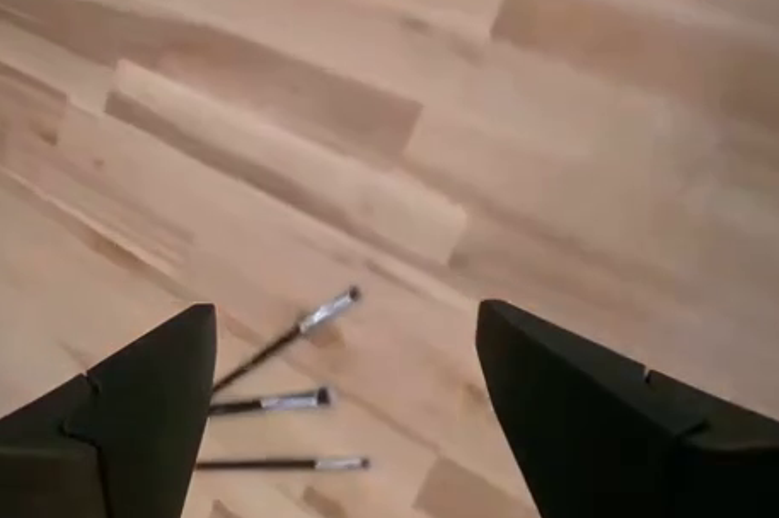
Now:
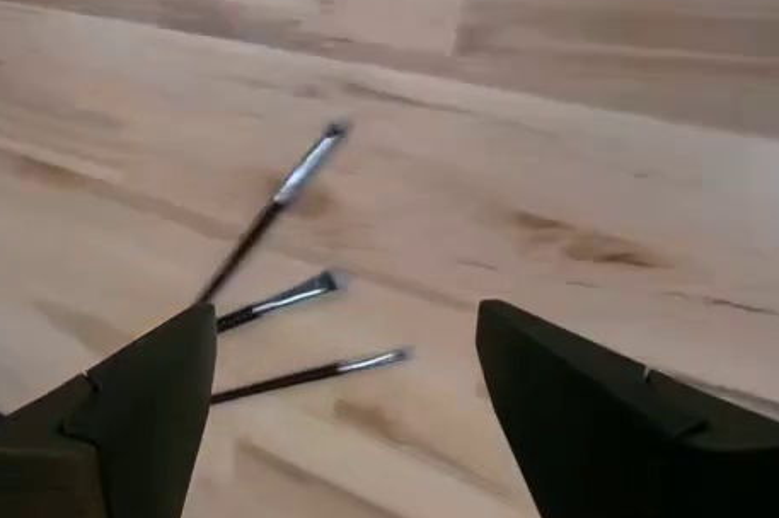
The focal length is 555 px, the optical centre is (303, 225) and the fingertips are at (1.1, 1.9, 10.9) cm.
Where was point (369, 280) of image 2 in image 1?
[355, 403]
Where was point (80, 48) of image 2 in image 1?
[176, 175]
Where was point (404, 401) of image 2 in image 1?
[360, 501]
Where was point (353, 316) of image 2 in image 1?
[337, 427]
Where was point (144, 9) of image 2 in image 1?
[234, 166]
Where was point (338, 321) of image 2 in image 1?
[324, 428]
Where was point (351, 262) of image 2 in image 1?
[344, 387]
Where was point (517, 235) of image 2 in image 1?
[464, 399]
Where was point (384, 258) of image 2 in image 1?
[369, 390]
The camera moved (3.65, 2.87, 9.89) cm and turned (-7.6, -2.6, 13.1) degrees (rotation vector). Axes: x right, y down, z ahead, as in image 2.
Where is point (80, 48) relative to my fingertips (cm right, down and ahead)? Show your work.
Same point in image 1: (176, 175)
Lens distortion: small
Corrected for the turn = (176, 175) rotated by (7.6, 2.6, -13.1) degrees = (184, 129)
Parallax in x = 184 − 80 = 104 px
Pixels from centre = 184 − 303 = -119 px
Depth = (focal length × move right − pixels from centre × move ahead) / parallax = (555 × 3.65 − (-119) × 9.89) / 104 = (2025.75 − (-1176.91)) / 104 = 3202.66 / 104 = 30.8 cm
Right of the camera ≈ -12.5 cm
Down from the camera ≈ -10.0 cm
From the fingertips = (right, down, depth) − fingertips = (-12.5, -10.0, 30.8) − (1.1, 1.9, 10.9) = (-13.6, -11.9, 19.9) cm
Is that point where the fingertips would close? no
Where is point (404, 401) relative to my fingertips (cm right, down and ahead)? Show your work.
Same point in image 1: (360, 501)
Lens distortion: small
Corrected for the turn = (360, 501) rotated by (7.6, 2.6, -13.1) degrees = (432, 395)
Parallax in x = 432 − 404 = 28 px
Pixels from centre = 432 − 303 = 129 px
Depth = (focal length × move right − pixels from centre × move ahead) / parallax = (555 × 3.65 − 129 × 9.89) / 28 = (2025.75 − 1275.81) / 28 = 749.94 / 28 = 26.8 cm
Right of the camera = (x − centre x) × depth / focal length = (404 − 303) × 26.8 / 555 = 4.9 cm
Down from the camera = (y − centre y) × depth / focal length = (401 − 225) × 26.8 / 555 = 8.5 cm
From the fingertips = (right, down, depth) − fingertips = (4.9, 8.5, 26.8) − (1.1, 1.9, 10.9) = (3.8, 6.6, 15.9) cm
Is that point where the fingertips would close? no
